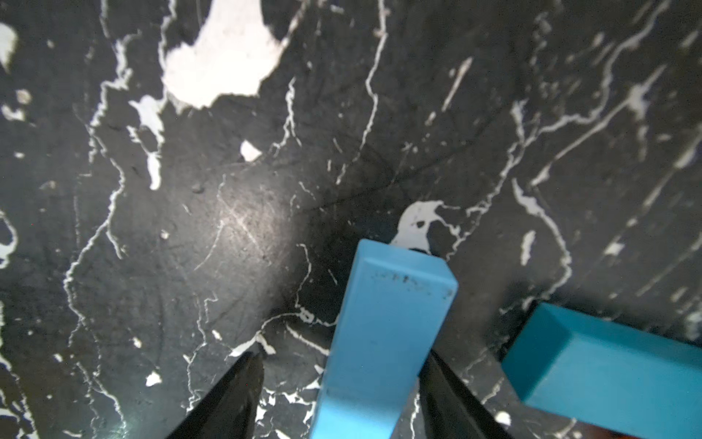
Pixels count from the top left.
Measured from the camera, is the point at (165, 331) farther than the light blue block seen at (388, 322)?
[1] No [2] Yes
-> [2] Yes
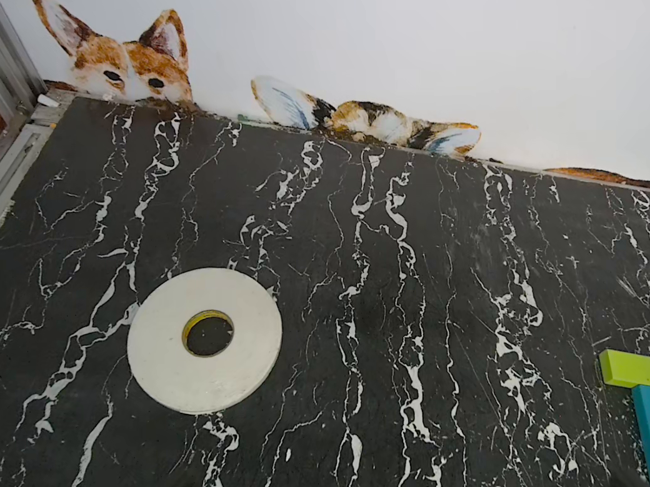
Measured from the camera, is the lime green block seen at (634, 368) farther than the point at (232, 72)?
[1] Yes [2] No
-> [2] No
